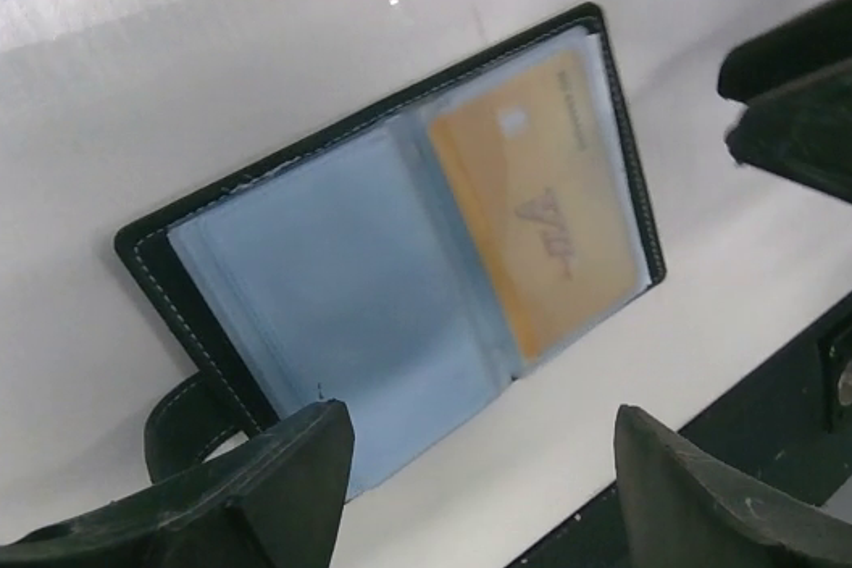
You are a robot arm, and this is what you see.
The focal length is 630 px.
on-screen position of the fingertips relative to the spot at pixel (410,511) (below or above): above
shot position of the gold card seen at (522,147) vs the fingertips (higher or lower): higher
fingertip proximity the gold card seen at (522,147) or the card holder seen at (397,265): card holder
